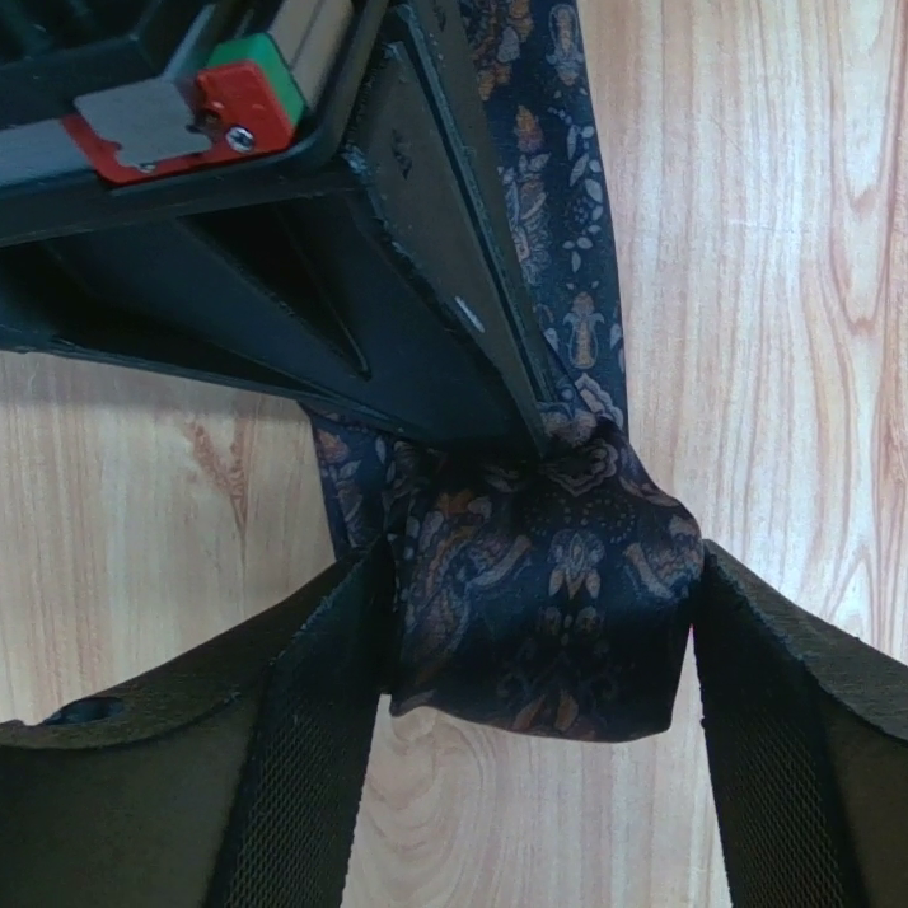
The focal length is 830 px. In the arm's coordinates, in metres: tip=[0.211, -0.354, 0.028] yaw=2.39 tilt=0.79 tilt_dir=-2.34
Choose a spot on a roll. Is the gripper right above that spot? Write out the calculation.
Roll: pixel (543, 622)
Spot straight below the gripper: (541, 563)
Error right in the picture ≈ 0.000 m
Error up in the picture ≈ -0.006 m
Picture right, in the arm's axes = (cos(yaw), sin(yaw)) = (cos(2.39), sin(2.39)) = (-0.731, 0.683)
Picture up, in the arm's axes = (-sin(yaw), cos(yaw)) = (-0.683, -0.731)
Move = error right × picture right + error up × picture up = 0.000 × (-0.731, 0.683) + (-0.006) × (-0.683, -0.731) = (0.004, 0.004) m
Target = tip + move = (0.211, -0.354) + (0.004, 0.004) = (0.215, -0.350) m
Distance to move = √(0.004² + 0.004²) = 0.006 m
Lined up (within 0.02 m)? 0.006 < 0.02, so yes
